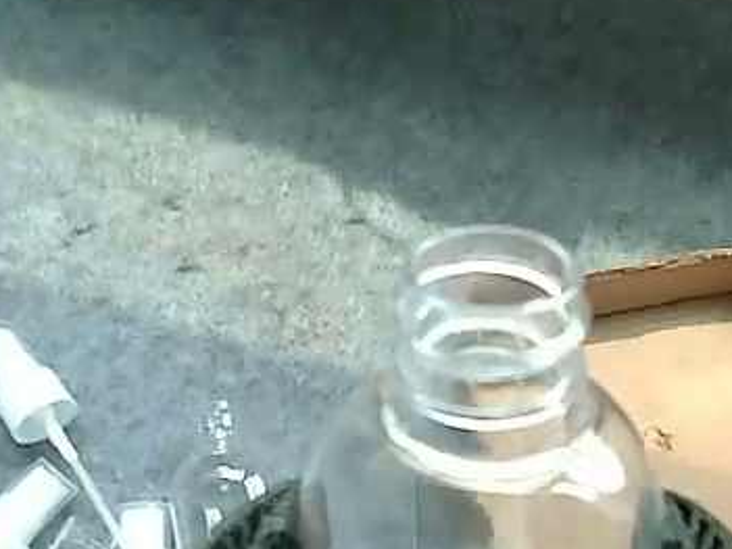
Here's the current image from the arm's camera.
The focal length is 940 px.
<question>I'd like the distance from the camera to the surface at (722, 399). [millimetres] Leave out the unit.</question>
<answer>377</answer>
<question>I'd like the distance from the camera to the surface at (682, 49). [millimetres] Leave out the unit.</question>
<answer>445</answer>
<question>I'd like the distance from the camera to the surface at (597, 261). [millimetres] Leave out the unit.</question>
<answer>398</answer>
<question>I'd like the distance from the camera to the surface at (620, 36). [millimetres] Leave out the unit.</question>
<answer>443</answer>
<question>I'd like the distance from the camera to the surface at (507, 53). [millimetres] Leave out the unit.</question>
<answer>433</answer>
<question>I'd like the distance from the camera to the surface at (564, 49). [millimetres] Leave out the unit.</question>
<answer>437</answer>
